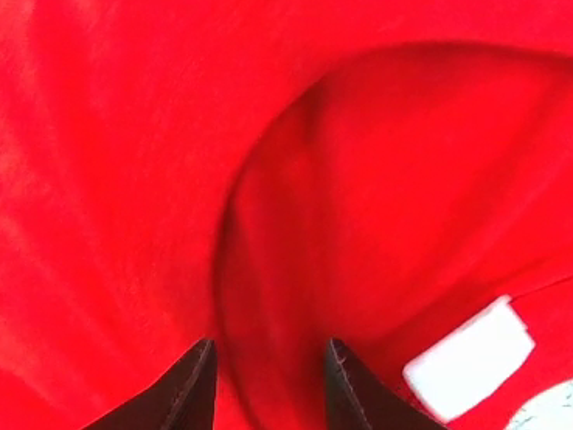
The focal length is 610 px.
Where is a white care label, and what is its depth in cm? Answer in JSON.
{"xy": [475, 359], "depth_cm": 14.0}
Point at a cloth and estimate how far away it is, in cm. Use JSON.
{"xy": [95, 132], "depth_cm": 12.9}
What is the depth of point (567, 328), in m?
0.133
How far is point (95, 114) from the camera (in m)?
0.127
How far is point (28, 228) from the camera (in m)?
0.140
